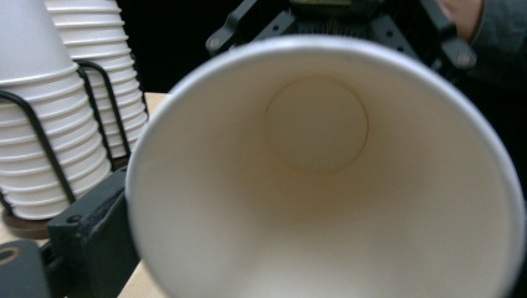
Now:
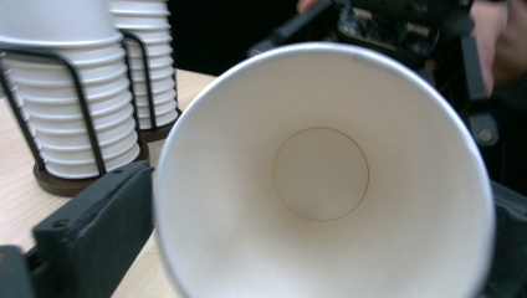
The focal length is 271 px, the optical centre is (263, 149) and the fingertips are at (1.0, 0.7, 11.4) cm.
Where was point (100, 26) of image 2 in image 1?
[52, 58]
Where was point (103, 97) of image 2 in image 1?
[66, 130]
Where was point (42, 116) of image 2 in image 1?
[0, 158]
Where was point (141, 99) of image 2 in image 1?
[109, 128]
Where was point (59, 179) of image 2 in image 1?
[28, 221]
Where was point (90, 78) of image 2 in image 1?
[48, 113]
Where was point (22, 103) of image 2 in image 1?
out of view
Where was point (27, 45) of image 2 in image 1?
out of view
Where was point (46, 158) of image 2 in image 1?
[14, 202]
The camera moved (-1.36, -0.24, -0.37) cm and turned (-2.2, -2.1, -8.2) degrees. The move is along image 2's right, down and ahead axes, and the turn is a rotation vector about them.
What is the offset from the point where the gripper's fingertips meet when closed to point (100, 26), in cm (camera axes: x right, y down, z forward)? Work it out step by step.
In image 1: (52, 58)
Lens distortion: small
Corrected for the turn = (52, 58) rotated by (2.2, 2.1, 8.2) degrees = (80, 21)
Shift in x = 80 - 100 = -20 px
Pixels from centre = 80 - 263 = -183 px
Depth = (focal length · move right - pixels from centre · move ahead) / shift = (271 · (-1.36) - (-183) · (-0.37)) / (-20) = (-368.56 - 67.71) / (-20) = -436.27 / (-20) = 21.8 cm
Right of the camera ≈ -13.3 cm
Down from the camera ≈ -10.1 cm
Offset = (right, down, depth) - fingertips = (-13.3, -10.1, 21.8) - (1.0, 0.7, 11.4) = (-14.3, -10.8, 10.4) cm
Is that point where the fingertips would close? no
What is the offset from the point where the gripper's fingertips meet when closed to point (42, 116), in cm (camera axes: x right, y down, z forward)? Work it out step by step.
In image 1: (0, 158)
Lens distortion: small
Corrected for the turn = (0, 158) rotated by (2.2, 2.1, 8.2) degrees = (20, 112)
Shift in x = 20 - 42 = -22 px
Pixels from centre = 20 - 263 = -243 px
Depth = (focal length · move right - pixels from centre · move ahead) / shift = (271 · (-1.36) - (-243) · (-0.37)) / (-22) = (-368.56 - 89.91) / (-22) = -458.47 / (-22) = 20.8 cm
Right of the camera ≈ -17.2 cm
Down from the camera ≈ -2.6 cm
Offset = (right, down, depth) - fingertips = (-17.2, -2.6, 20.8) - (1.0, 0.7, 11.4) = (-18.2, -3.3, 9.4) cm
Is that point where the fingertips would close? no
